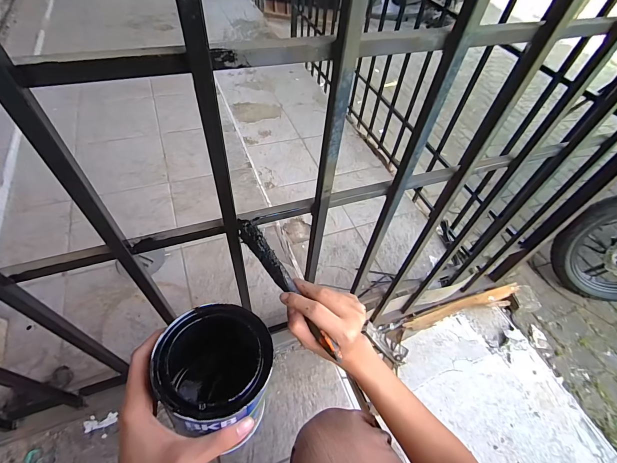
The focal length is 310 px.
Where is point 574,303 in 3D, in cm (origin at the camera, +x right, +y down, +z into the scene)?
(107.9, 29.3, 125.2)

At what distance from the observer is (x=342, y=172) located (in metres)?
1.36

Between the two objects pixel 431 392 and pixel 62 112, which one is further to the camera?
pixel 62 112

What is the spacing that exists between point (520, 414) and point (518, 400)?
3.3 centimetres

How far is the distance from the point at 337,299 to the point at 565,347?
126.3 centimetres

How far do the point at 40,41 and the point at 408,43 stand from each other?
6.910ft

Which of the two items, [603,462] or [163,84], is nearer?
[603,462]

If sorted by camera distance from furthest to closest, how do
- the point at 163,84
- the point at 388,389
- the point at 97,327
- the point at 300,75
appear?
the point at 300,75
the point at 163,84
the point at 97,327
the point at 388,389

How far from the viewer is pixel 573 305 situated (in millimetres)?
1247

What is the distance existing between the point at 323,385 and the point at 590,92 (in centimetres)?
87.8

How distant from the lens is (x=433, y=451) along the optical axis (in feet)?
1.15

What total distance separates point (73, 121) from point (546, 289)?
6.625 ft

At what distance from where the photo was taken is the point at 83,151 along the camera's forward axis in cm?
108.6

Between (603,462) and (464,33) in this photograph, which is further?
(603,462)

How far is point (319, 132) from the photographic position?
148.1 centimetres

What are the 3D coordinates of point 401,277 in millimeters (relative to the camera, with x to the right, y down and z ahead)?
(205, 102, 683)

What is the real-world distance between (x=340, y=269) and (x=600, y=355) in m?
1.01

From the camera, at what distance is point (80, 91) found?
1.42 m

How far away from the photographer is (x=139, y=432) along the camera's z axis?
0.24 meters

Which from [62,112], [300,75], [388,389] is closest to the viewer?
[388,389]

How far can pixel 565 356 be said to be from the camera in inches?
43.18

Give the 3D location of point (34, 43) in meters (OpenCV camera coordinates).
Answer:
(-1.366, -0.938, 1.539)

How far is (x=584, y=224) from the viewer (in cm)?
113.9
